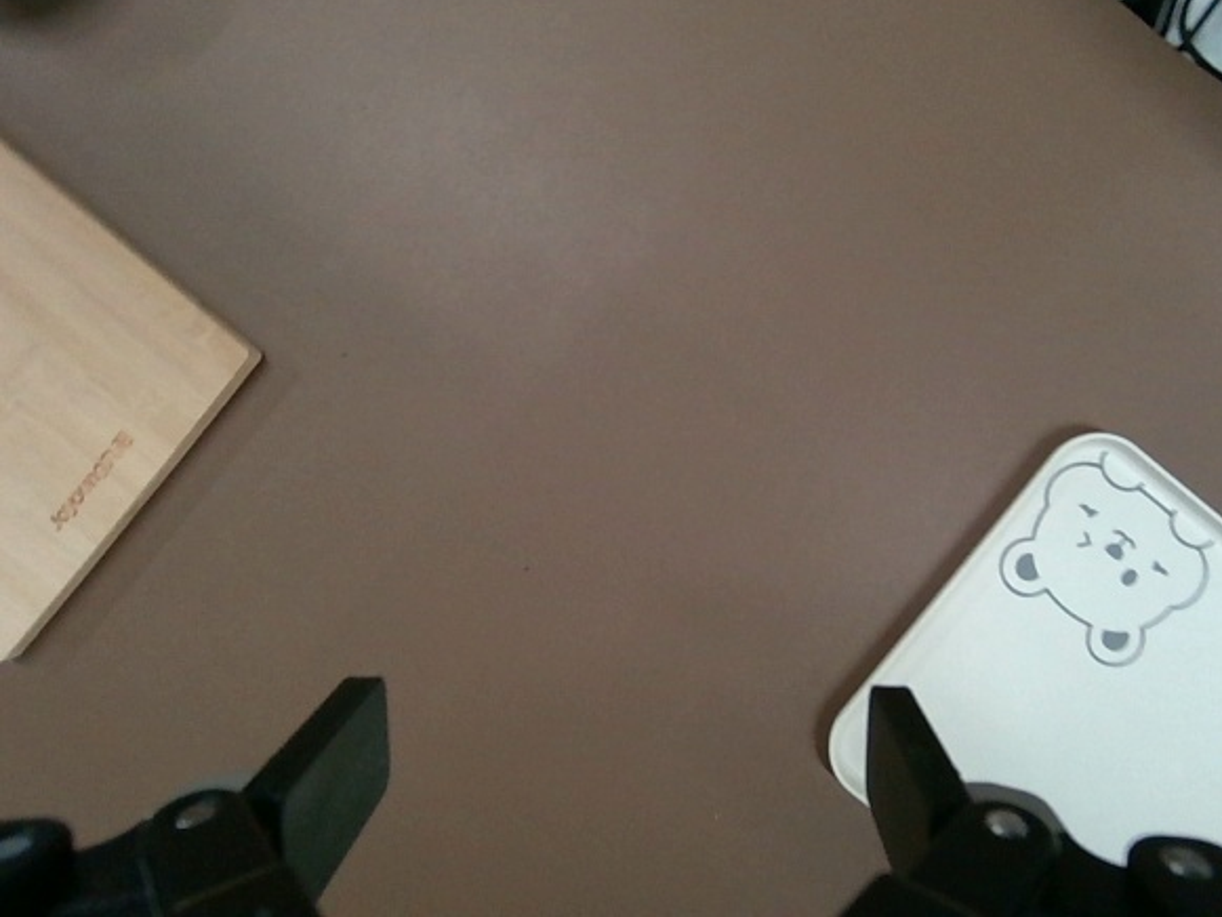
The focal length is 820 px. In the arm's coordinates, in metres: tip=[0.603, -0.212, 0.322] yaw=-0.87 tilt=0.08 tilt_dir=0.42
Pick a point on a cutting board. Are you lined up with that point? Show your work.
Cutting board: at (118, 369)
Spot straight below the gripper: (651, 521)
Offset right in the image ≈ -0.307 m
Offset up in the image ≈ 0.098 m
Image right, in the arm's axes = (cos(yaw), sin(yaw)) = (cos(-0.87), sin(-0.87)) = (0.645, -0.764)
Image up, in the arm's axes = (-sin(yaw), cos(yaw)) = (0.764, 0.645)
Move = offset right * image right + offset up * image up = -0.307 * (0.645, -0.764) + 0.098 * (0.764, 0.645) = (-0.123, 0.298) m
New position = tip + move = (0.603, -0.212) + (-0.123, 0.298) = (0.480, 0.086) m
Distance to move = sqrt((-0.123)^2 + 0.298^2) = 0.322 m
Lined up (within 0.02 m)? 0.322 >= 0.02, so no
